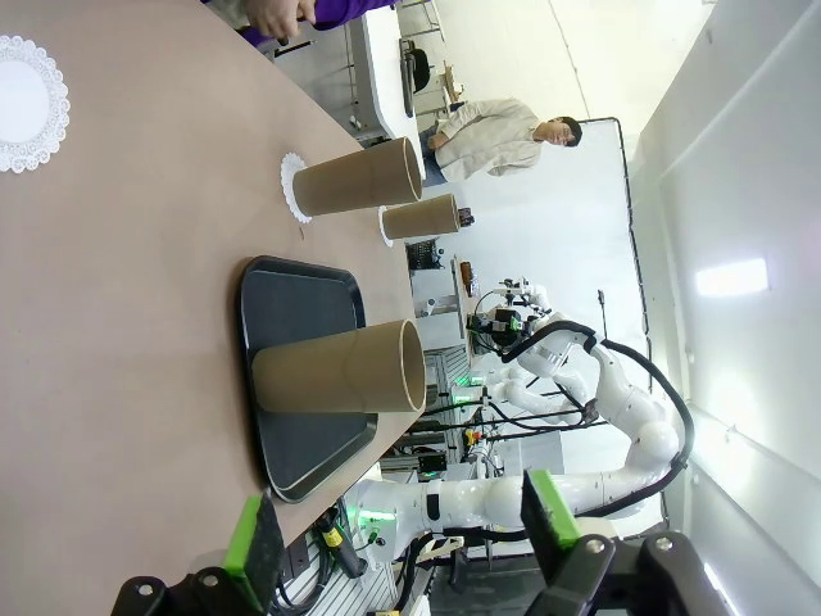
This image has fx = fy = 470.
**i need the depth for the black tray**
~21.0 in.

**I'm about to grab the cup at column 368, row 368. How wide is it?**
~2.8 in.

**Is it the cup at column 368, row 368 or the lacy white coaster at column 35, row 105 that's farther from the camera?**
The cup.

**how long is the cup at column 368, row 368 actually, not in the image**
~6.6 in.

